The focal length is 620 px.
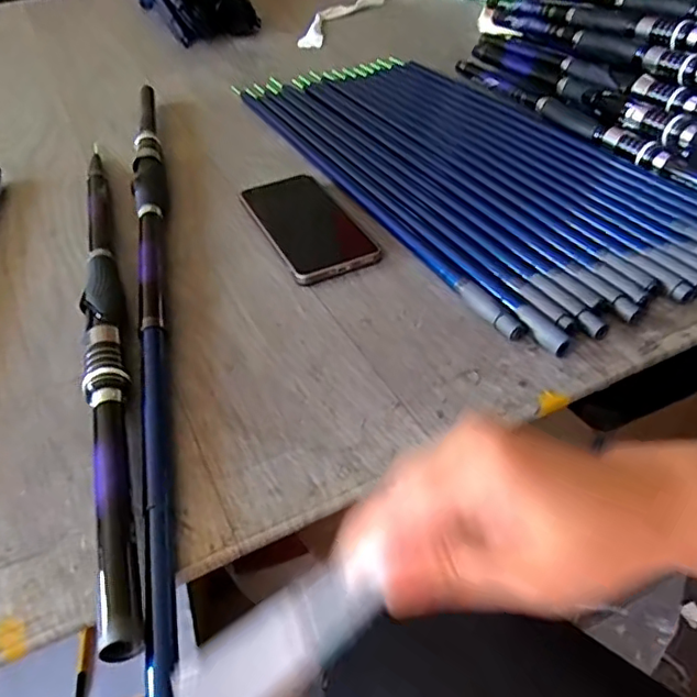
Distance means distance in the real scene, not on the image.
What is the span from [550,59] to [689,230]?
14.17 inches

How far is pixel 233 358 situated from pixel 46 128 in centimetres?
54.2

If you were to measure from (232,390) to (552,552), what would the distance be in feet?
0.814

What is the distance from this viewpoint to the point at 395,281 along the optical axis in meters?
0.485

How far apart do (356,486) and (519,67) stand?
634 mm

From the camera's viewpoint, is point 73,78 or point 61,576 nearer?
point 61,576

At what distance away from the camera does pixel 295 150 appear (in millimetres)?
673

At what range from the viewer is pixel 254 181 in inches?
24.81

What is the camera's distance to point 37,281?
20.69 inches

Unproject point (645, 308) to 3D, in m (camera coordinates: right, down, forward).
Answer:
(0.209, -0.028, 0.433)

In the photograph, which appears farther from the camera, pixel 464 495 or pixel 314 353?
pixel 314 353

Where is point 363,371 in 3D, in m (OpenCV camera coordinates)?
(0.010, 0.015, 0.411)

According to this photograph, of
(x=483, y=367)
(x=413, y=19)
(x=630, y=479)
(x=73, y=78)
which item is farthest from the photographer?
(x=413, y=19)

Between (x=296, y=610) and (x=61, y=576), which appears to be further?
(x=61, y=576)

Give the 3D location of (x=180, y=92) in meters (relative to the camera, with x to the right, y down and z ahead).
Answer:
(-0.232, -0.354, 0.852)

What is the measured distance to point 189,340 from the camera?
45.1 cm

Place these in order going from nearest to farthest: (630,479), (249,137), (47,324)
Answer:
(630,479) < (47,324) < (249,137)

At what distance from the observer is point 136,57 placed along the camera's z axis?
0.973 metres

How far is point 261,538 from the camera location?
0.328 m

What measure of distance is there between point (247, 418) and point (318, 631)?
196 mm

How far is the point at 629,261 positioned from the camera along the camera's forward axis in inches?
18.33

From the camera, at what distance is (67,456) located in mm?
376

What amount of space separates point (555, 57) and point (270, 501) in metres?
0.658
